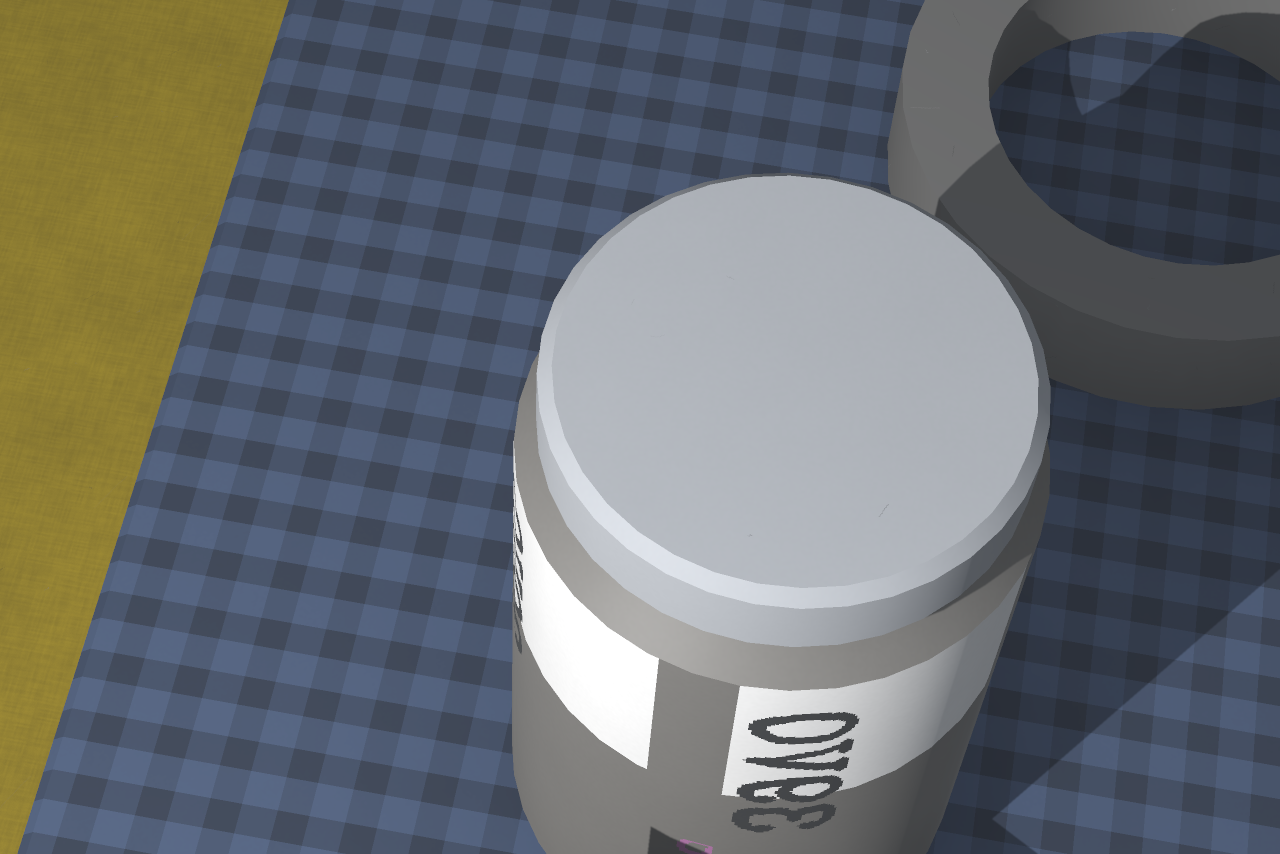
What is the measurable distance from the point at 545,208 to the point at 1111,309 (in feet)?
0.373

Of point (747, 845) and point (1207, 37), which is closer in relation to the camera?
point (747, 845)

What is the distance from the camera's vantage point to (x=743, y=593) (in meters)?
0.354

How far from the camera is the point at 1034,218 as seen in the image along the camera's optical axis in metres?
0.512

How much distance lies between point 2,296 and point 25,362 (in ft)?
0.164

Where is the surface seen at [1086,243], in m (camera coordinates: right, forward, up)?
(0.084, 0.510, 0.034)

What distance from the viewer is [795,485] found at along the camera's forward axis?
1.185 ft

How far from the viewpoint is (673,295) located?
376 millimetres

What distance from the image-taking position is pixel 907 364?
0.372 meters

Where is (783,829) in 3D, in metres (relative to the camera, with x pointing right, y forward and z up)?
(0.022, 0.409, -0.060)

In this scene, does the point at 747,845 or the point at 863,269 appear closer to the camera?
the point at 863,269

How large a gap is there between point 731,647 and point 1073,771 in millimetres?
133

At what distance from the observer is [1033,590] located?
1.635ft

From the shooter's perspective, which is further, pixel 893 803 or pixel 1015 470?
pixel 893 803

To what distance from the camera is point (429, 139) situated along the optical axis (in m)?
0.546

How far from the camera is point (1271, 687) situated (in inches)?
19.29

